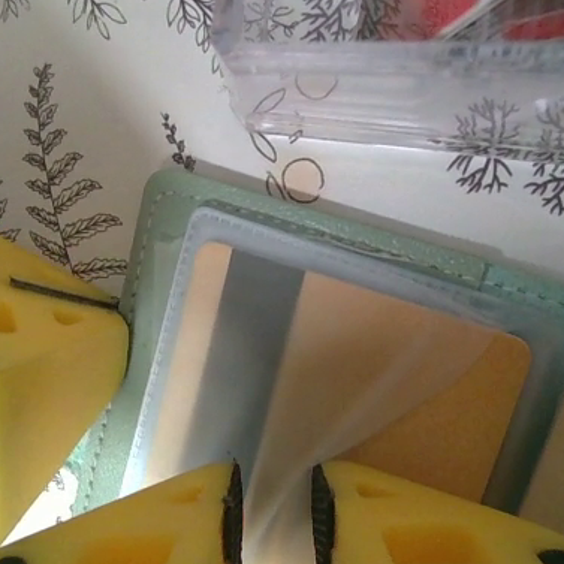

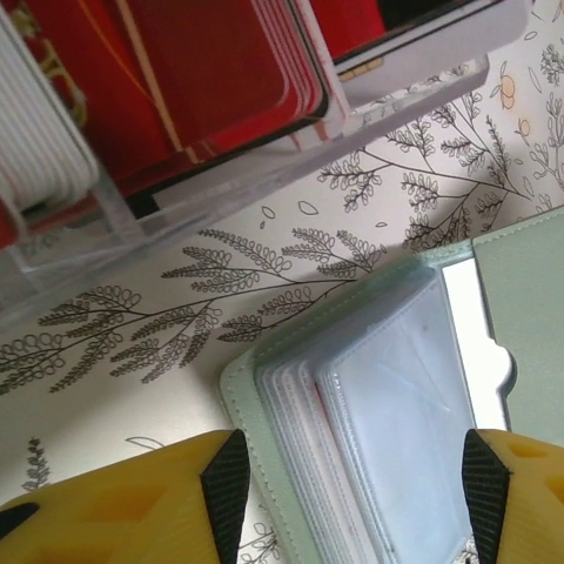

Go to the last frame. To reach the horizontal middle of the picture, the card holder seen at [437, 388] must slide left.
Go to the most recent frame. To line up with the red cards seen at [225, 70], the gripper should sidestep left.
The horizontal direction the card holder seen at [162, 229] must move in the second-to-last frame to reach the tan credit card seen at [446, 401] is right.
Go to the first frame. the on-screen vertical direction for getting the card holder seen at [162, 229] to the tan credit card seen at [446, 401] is down
